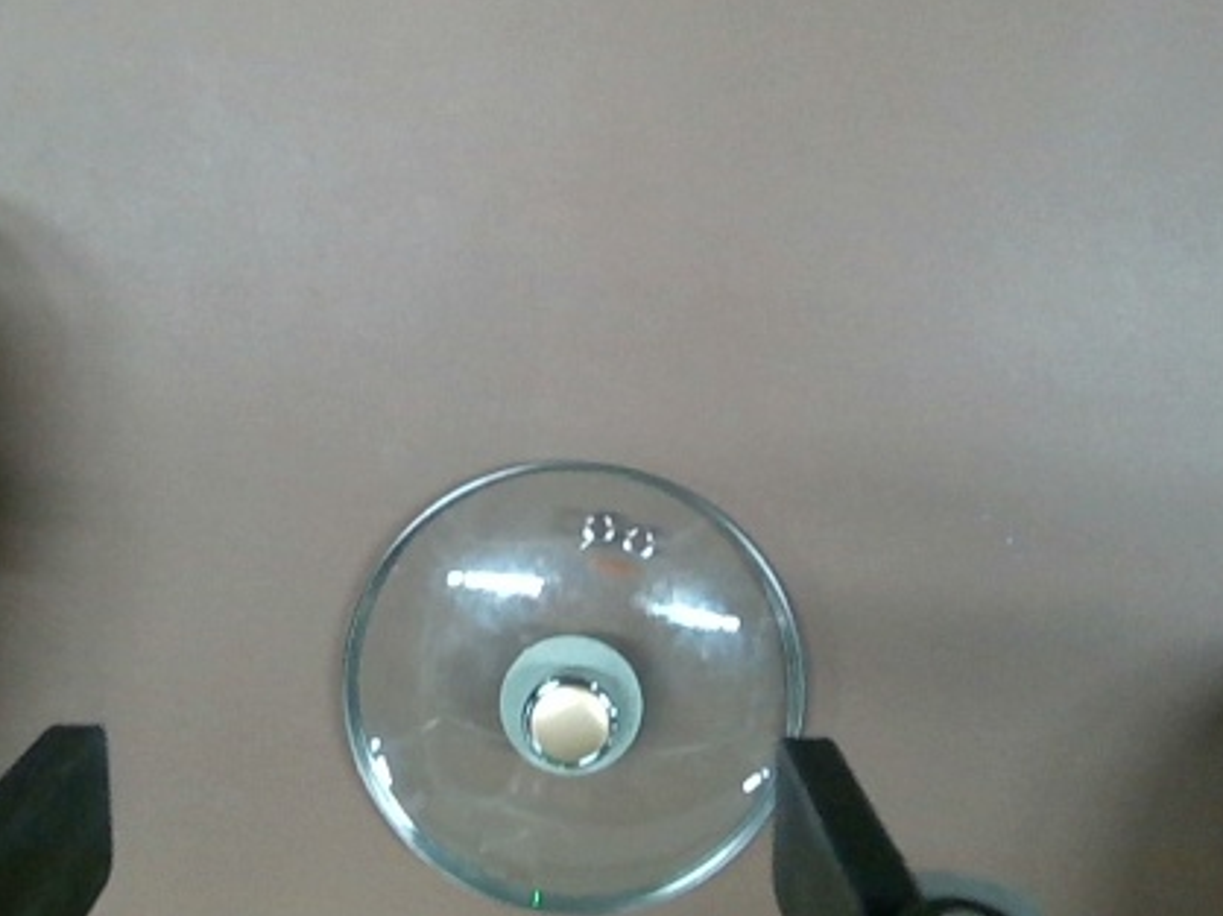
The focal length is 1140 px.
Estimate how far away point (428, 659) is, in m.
0.601
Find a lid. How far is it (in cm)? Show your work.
Location: (574, 665)
Endpoints: (346, 687), (803, 687)
Span in the image = 803 - 346 = 457 px
Real span ≈ 24.0 cm
Distance = focal length · real span / span in the image = 1140 · 24.0 / 457 = 59.9 cm
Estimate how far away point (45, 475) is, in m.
0.609
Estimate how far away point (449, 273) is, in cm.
59.5
